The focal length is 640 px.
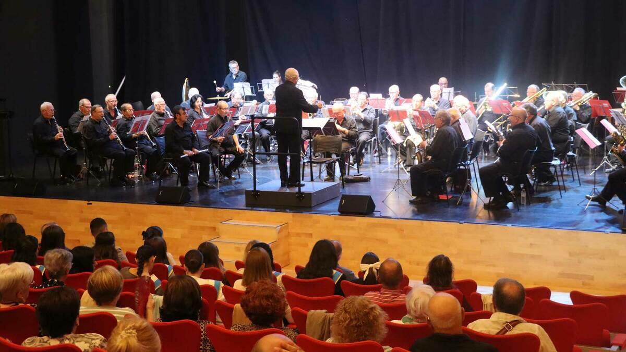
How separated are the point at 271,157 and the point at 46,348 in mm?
9361

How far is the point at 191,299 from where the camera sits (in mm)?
3330

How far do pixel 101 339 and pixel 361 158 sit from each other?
8093mm

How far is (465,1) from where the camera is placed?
528 inches

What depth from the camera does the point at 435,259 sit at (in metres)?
4.07

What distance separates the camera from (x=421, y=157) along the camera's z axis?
8.92 metres

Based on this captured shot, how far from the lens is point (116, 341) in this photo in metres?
2.35

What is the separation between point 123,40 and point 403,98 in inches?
263

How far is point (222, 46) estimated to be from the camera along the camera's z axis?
49.8ft

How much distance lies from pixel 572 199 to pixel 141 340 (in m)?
6.41

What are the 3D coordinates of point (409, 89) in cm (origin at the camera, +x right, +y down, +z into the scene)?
(215, -193, 1423)

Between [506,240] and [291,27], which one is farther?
[291,27]

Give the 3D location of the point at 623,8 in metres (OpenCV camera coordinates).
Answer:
(5.76, -3.11, 11.86)

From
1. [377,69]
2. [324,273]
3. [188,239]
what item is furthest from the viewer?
[377,69]

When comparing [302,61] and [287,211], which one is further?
[302,61]

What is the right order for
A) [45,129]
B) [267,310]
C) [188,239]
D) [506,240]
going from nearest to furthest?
[267,310], [506,240], [188,239], [45,129]

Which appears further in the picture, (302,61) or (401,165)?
(302,61)

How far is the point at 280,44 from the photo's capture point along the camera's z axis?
15305mm

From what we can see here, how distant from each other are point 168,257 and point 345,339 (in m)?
2.75

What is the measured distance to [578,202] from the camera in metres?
7.41

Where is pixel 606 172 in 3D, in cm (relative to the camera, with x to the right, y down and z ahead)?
(429, -5, 933)

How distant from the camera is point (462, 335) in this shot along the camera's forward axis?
2730 millimetres

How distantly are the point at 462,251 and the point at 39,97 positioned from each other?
10548 millimetres
